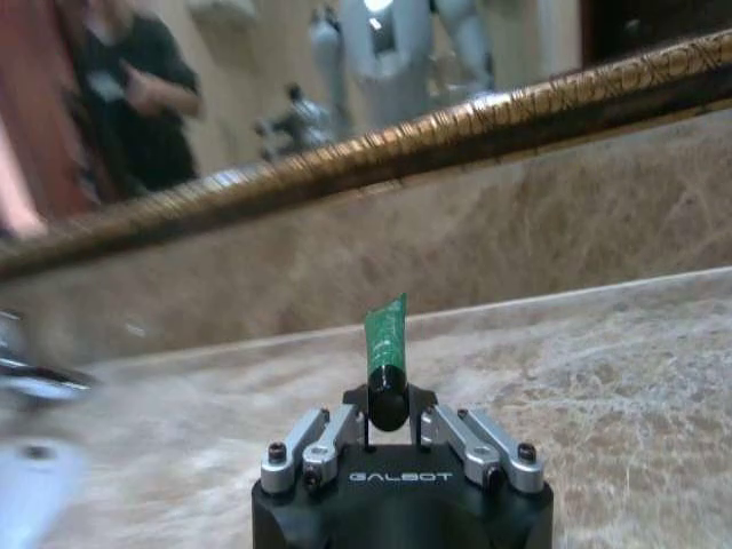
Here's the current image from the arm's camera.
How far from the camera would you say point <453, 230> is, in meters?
0.436 m
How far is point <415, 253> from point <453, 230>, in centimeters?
4.9 cm
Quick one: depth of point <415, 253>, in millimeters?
452 mm
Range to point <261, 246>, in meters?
0.495 m
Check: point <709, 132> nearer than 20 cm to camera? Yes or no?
no
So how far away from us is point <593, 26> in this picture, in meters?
1.284 m
